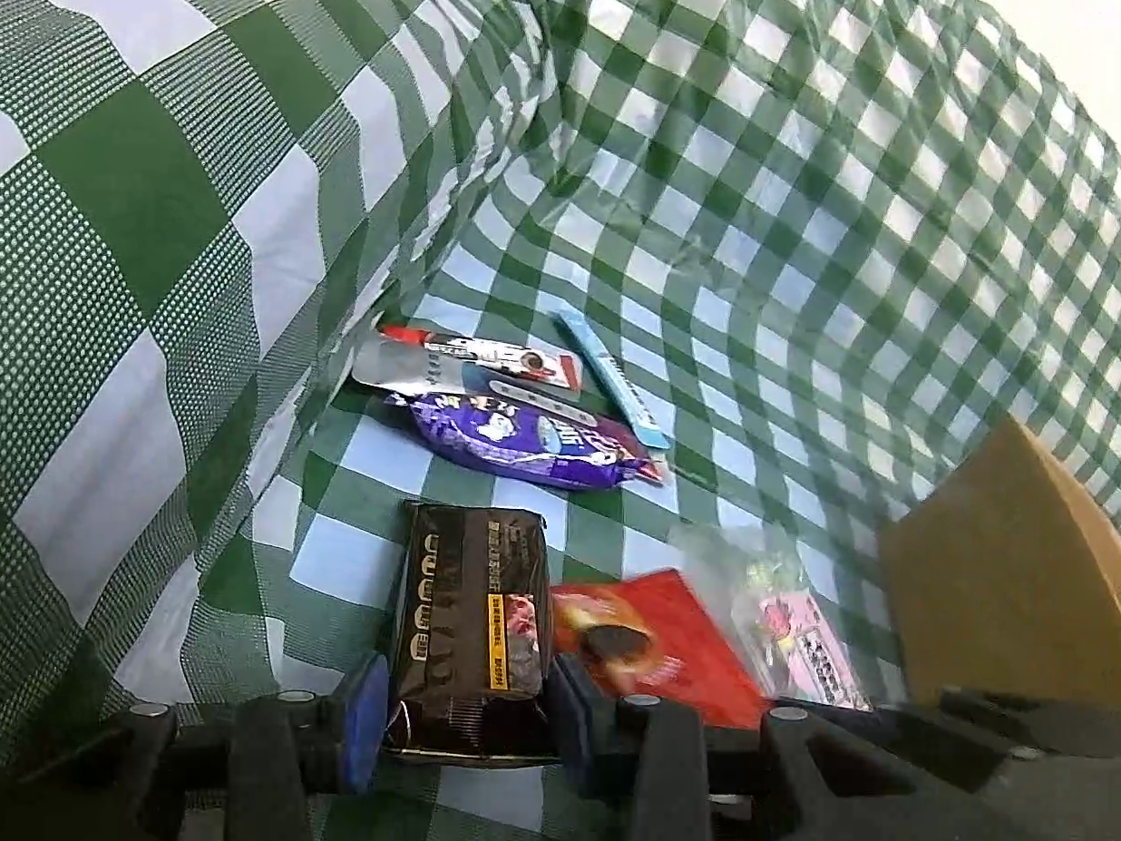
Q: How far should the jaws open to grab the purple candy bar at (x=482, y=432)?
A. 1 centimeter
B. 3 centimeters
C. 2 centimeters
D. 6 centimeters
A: B. 3 centimeters
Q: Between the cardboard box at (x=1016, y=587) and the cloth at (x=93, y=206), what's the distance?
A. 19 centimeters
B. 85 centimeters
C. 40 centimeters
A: C. 40 centimeters
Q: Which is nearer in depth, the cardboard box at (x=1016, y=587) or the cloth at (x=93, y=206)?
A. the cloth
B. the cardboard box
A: A. the cloth
